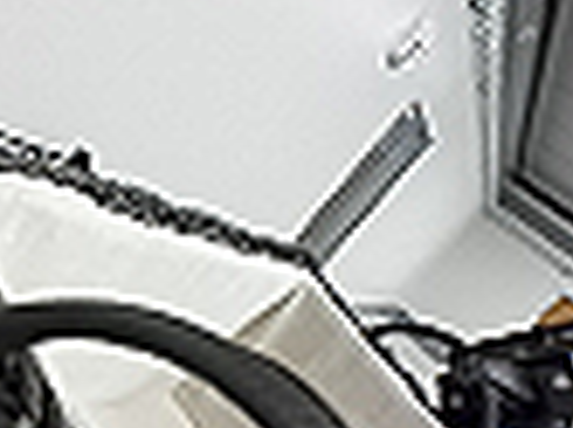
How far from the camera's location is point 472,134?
8.453ft

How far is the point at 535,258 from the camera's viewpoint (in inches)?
159.40

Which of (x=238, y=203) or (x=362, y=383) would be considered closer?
(x=362, y=383)

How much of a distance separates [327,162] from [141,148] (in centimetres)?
72.0

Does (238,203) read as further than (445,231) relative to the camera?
No

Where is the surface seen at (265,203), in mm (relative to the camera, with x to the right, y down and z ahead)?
(-53, -24, 1498)

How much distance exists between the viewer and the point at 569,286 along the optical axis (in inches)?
156.74

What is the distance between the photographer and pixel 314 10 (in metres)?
1.102

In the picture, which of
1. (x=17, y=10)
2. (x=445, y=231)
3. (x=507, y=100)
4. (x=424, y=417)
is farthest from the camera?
(x=445, y=231)

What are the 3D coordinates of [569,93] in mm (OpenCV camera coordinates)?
(1191, -510, 2869)

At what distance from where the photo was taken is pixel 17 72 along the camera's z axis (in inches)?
27.68

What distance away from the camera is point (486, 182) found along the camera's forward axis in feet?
11.505

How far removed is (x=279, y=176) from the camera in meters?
1.455

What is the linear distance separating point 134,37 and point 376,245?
1913mm

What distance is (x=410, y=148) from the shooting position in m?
2.034

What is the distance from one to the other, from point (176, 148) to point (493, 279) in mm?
3365

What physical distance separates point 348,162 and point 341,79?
40.5 centimetres

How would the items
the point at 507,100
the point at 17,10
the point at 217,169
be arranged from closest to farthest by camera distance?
the point at 17,10 < the point at 217,169 < the point at 507,100

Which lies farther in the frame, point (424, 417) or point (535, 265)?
point (535, 265)

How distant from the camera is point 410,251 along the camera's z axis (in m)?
3.285

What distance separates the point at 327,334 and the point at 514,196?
3.939 m

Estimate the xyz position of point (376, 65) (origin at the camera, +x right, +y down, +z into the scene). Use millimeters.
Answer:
(194, -329, 1443)

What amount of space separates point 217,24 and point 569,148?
2.903 meters
